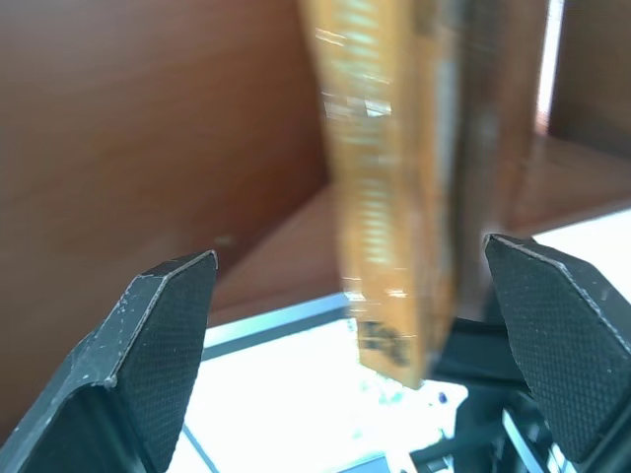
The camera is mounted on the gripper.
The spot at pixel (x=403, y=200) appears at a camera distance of 11 centimeters.
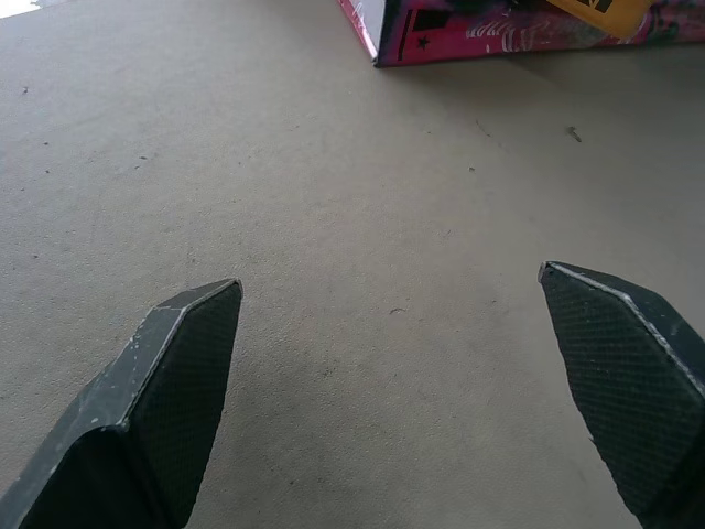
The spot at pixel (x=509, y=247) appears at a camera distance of 15 centimeters.
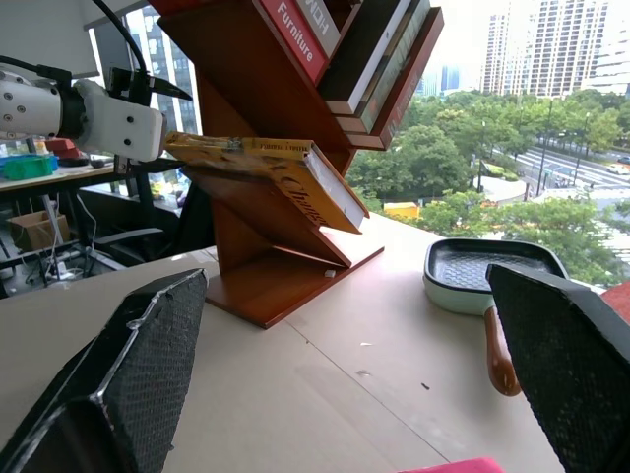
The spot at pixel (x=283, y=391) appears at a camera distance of 35 centimeters.
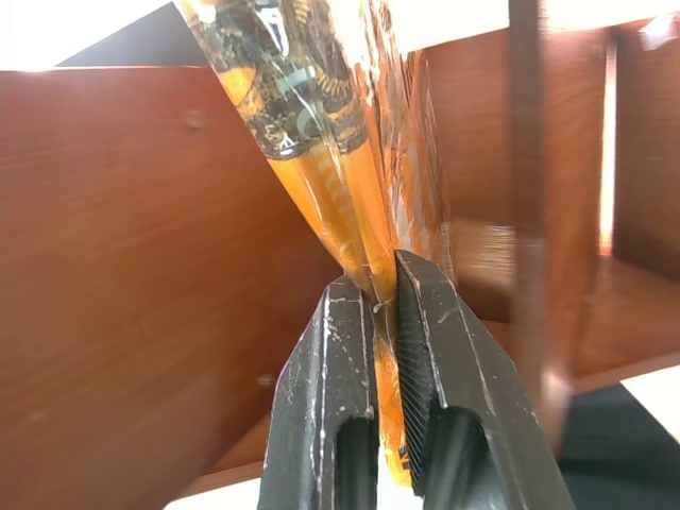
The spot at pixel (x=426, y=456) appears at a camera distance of 7 centimeters.
